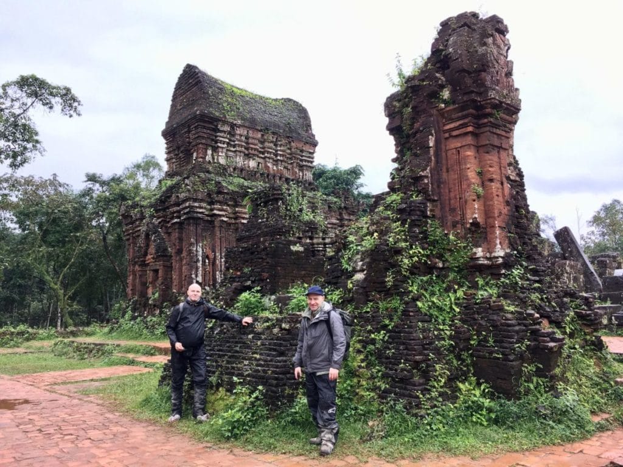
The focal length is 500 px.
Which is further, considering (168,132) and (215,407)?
(168,132)

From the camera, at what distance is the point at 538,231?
8.70 meters

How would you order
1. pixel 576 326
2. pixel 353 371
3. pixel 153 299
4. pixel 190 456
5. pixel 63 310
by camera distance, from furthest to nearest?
pixel 63 310 > pixel 153 299 > pixel 576 326 > pixel 353 371 > pixel 190 456

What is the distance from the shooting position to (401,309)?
6324mm

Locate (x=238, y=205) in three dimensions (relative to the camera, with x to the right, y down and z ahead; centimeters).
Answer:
(-285, -110, 1956)

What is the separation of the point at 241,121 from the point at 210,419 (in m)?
17.3

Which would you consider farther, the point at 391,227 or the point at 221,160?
the point at 221,160

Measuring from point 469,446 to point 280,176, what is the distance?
59.0ft

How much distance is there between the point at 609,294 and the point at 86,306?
41250mm

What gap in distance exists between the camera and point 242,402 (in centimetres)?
588

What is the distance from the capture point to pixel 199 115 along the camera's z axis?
2048cm

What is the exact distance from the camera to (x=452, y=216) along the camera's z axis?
7.46 m

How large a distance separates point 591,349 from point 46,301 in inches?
1855

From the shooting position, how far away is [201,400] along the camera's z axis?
6387 mm

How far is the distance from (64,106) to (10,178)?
7199mm

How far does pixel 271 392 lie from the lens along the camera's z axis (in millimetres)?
6004

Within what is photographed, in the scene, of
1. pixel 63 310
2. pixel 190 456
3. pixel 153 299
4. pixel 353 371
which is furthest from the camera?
pixel 63 310

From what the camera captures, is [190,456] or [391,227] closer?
[190,456]

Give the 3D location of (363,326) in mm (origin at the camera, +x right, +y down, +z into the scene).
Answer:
(678, 1217, 6566)

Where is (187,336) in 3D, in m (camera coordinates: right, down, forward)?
(-1.60, 1.32, 6.47)

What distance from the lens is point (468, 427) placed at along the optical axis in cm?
536

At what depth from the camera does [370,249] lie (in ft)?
23.0

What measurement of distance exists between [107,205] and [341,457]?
30.2 metres
